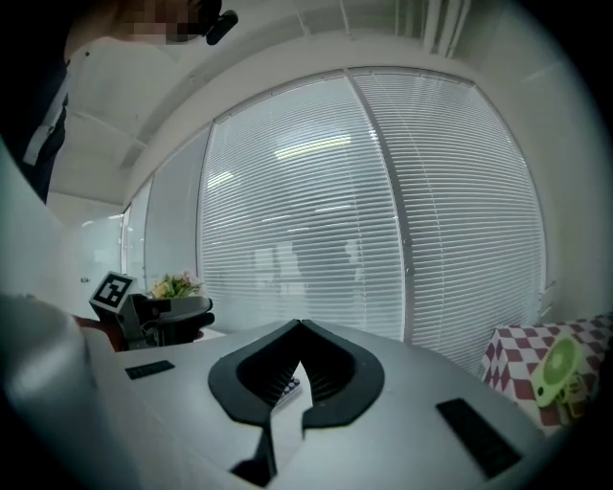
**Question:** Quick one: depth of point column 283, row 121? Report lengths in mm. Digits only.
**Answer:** 630

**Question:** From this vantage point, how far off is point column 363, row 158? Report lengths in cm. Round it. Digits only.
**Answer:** 52

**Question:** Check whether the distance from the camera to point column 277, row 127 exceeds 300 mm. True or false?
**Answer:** true

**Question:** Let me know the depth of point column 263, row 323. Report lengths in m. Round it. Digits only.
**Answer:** 0.60

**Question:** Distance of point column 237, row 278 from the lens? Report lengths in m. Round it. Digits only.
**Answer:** 0.65

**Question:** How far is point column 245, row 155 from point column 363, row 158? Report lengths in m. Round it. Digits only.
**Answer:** 0.60

